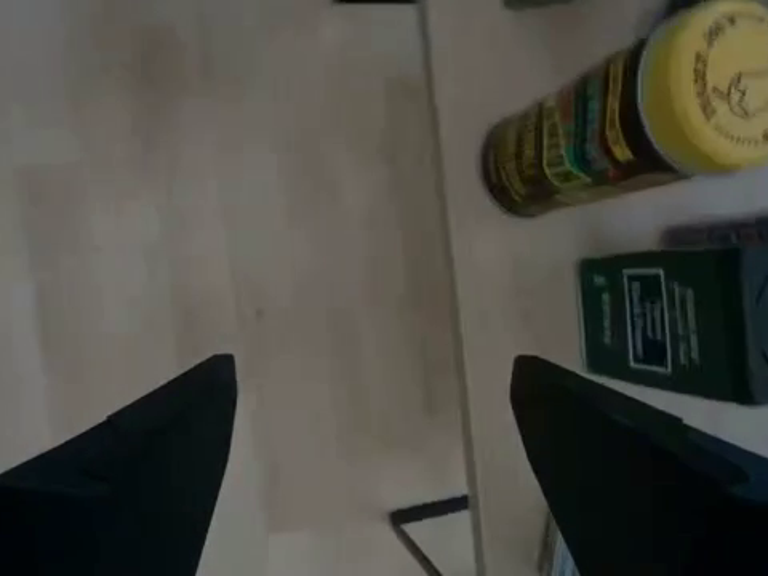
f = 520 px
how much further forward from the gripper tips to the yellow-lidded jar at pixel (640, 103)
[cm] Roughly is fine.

7 cm

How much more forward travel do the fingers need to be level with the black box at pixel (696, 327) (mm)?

86 mm

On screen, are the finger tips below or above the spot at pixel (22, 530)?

Above

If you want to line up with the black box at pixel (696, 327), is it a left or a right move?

Right

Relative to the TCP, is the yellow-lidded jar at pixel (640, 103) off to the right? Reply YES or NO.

YES

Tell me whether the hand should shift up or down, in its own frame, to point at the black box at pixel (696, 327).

Down

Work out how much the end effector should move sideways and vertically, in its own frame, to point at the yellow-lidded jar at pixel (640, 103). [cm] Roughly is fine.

Right by 8 cm, up by 5 cm

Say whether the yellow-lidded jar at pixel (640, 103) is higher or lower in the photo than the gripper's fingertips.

Higher

